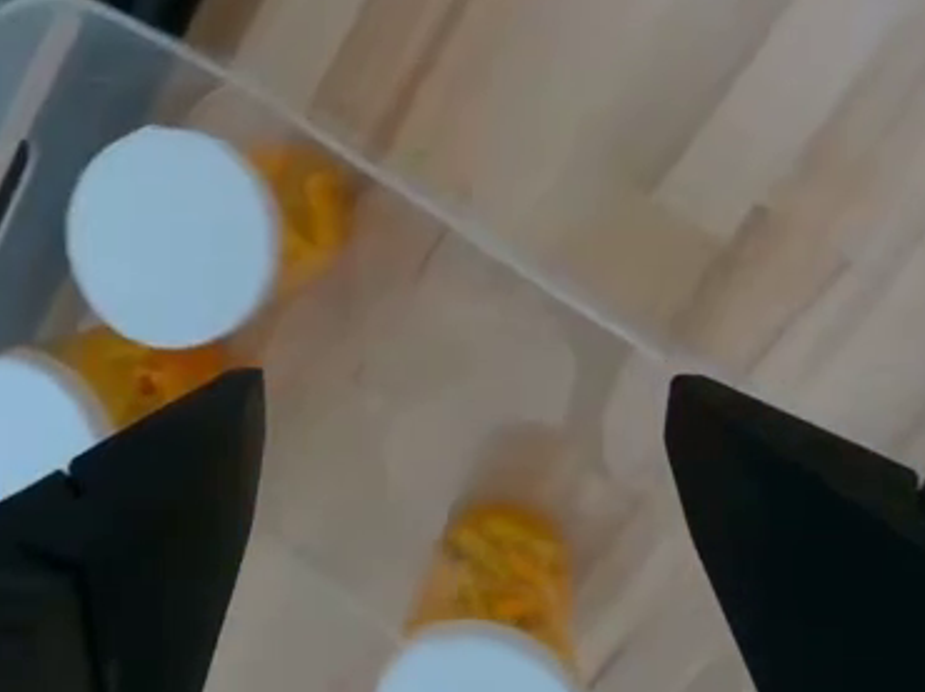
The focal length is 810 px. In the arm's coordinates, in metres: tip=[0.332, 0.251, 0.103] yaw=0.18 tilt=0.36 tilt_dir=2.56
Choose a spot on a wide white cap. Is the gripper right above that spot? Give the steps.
Wide white cap: at (16, 415)
Spot straight below the gripper: (557, 308)
Error right in the picture ≈ -0.100 m
Error up in the picture ≈ -0.014 m
Picture right, in the arm's axes = (cos(yaw), sin(yaw)) = (cos(0.18), sin(0.18)) = (0.984, 0.179)
Picture up, in the arm's axes = (-sin(yaw), cos(yaw)) = (-0.179, 0.984)
Move = error right × picture right + error up × picture up = -0.100 × (0.984, 0.179) + (-0.014) × (-0.179, 0.984) = (-0.096, -0.032) m
New position = tip + move = (0.332, 0.251) + (-0.096, -0.032) = (0.236, 0.219) m
Distance to move = √((-0.096)² + (-0.032)²) = 0.101 m
Lined up (within 0.02 m)? 0.101 ≥ 0.02, so no
